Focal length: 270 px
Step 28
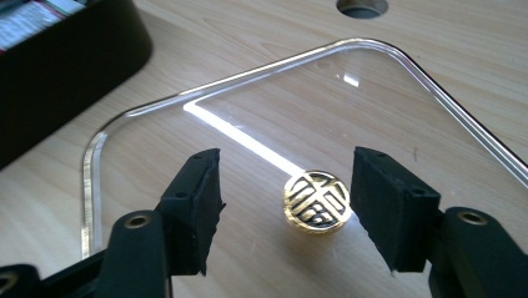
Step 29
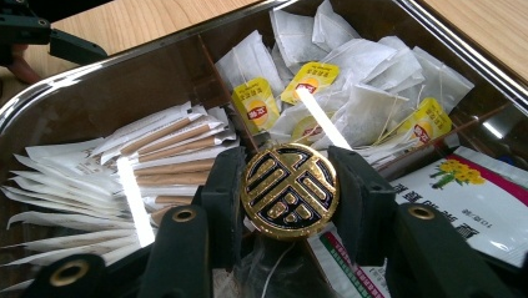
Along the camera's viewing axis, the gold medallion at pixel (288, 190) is 86 millimetres out.
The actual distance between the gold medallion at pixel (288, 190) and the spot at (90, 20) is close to 306 millimetres.
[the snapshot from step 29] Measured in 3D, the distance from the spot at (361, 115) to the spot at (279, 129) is 44 millimetres.
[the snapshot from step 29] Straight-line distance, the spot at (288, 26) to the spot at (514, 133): 139 millimetres.
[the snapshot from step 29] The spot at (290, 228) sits 79 millimetres from the camera.
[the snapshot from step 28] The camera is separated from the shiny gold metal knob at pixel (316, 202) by 156 millimetres.
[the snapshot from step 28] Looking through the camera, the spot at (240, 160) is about 181 millimetres away.
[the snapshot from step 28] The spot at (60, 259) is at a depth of 155 millimetres.
